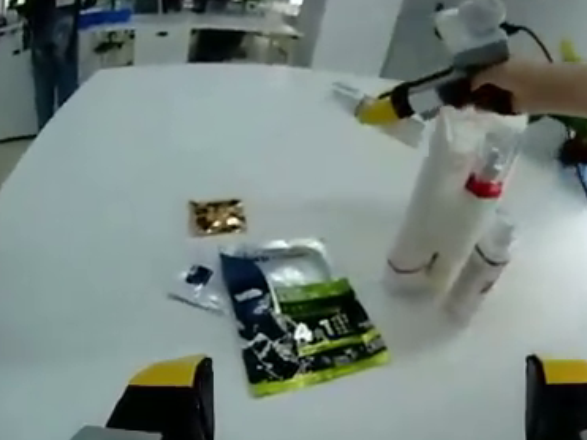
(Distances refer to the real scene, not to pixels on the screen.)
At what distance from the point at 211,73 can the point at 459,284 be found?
85.7cm

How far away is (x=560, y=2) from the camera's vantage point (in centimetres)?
147.2

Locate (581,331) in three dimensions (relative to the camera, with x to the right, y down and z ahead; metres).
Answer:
(0.339, 0.141, 0.276)

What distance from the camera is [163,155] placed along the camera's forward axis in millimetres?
473

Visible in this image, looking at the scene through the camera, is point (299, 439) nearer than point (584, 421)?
No

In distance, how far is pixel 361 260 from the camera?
350 mm

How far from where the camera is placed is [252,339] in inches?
10.04

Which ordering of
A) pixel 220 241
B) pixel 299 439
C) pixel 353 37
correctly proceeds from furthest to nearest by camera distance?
pixel 353 37 → pixel 220 241 → pixel 299 439

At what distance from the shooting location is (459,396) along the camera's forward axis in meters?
0.22

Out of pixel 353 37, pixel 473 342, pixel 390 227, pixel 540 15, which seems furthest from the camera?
pixel 353 37

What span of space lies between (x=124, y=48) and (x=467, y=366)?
4965 mm

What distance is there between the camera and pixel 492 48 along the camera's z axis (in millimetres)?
255

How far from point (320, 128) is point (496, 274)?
0.46 m

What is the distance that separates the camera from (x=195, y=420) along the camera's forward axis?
7.9 centimetres

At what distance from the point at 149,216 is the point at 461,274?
334 mm

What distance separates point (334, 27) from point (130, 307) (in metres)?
2.75

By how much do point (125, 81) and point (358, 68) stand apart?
244.3 cm

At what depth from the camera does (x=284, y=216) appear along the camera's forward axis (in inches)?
15.55

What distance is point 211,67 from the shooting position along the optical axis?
0.94 metres

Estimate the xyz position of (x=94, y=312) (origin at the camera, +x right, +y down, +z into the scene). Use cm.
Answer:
(-18.0, 7.9, 25.0)

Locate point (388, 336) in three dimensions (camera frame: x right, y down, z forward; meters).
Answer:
(0.080, 0.103, 0.273)

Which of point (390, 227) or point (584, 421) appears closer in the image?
point (584, 421)

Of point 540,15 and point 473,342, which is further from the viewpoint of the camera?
point 540,15
